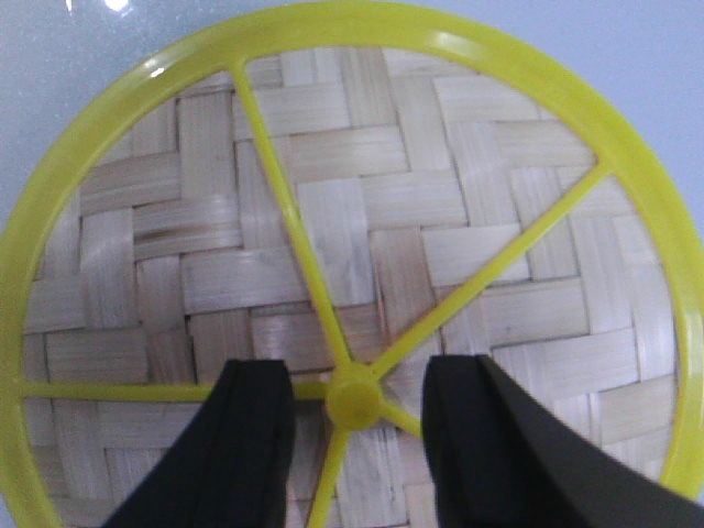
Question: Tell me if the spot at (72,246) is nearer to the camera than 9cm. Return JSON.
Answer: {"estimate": false}

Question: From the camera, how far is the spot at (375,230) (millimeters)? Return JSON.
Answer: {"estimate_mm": 145}

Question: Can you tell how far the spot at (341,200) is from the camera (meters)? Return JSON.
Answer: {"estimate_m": 0.147}

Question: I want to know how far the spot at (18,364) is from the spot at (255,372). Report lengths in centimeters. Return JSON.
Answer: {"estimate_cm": 9.2}

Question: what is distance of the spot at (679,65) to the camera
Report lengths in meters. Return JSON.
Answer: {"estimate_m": 0.183}

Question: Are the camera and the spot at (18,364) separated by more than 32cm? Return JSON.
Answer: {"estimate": false}

